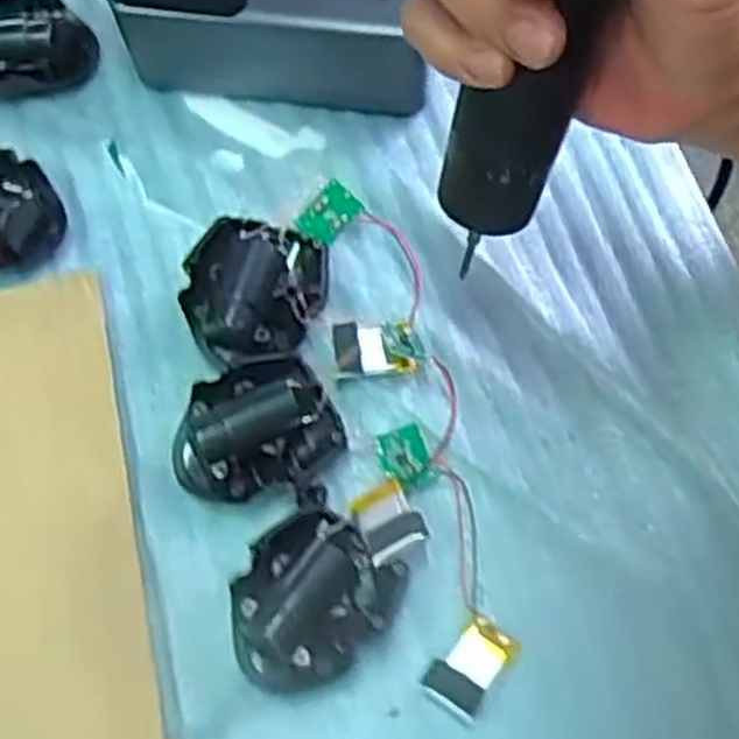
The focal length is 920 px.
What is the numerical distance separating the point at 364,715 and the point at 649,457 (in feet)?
0.454

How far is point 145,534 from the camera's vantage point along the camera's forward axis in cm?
34.7

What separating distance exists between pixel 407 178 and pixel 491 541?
0.158 m

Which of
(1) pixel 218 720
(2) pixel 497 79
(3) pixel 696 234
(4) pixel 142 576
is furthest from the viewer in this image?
(3) pixel 696 234

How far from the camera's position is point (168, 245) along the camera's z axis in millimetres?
387

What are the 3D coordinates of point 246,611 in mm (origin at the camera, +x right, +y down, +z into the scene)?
(-40, 80, 311)

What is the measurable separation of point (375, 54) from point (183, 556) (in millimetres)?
214

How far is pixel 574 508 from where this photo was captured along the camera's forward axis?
0.334 m

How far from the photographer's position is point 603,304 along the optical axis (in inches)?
14.41

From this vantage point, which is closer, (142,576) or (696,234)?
(142,576)

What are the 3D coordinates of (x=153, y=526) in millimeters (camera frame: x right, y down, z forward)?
(-78, 57, 345)

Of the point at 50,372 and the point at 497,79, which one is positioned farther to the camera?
the point at 50,372

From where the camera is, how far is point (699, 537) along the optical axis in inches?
12.72

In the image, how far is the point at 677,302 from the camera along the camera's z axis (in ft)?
1.204

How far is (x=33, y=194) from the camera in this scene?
0.387 m

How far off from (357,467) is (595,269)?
0.129 m

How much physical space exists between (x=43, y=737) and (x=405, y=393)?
0.170m

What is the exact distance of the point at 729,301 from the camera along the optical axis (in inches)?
14.40

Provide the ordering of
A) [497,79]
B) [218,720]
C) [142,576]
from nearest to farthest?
[497,79] → [218,720] → [142,576]

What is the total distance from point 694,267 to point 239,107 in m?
0.210

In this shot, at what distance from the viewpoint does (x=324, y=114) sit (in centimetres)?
41.0

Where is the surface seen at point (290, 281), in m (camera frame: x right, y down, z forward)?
(-0.030, -0.035, 0.369)

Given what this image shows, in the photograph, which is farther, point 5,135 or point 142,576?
point 5,135
